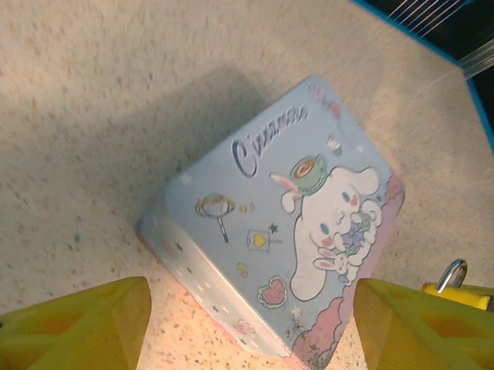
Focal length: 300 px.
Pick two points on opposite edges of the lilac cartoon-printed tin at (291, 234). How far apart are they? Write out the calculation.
Real size ≈ 18.1 cm
Opposite edges: (206, 311), (380, 155)
Size in the image = √((380 − 206)² + (311 − 155)²) = 234 px
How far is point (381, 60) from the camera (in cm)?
47.8
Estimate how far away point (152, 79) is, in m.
0.250
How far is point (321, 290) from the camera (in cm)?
17.3
